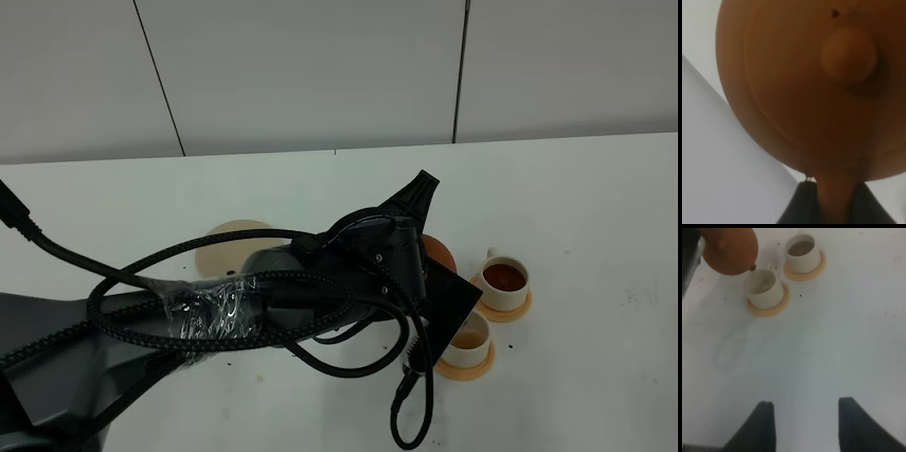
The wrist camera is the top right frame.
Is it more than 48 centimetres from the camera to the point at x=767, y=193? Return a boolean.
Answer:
false
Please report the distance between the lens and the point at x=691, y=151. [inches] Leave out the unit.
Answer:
11.4
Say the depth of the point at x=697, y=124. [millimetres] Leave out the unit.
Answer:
295
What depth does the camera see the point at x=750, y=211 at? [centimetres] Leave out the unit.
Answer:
32.8
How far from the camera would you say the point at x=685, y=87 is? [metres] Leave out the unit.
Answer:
0.286
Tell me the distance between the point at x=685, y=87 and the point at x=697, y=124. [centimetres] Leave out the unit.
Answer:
3.8
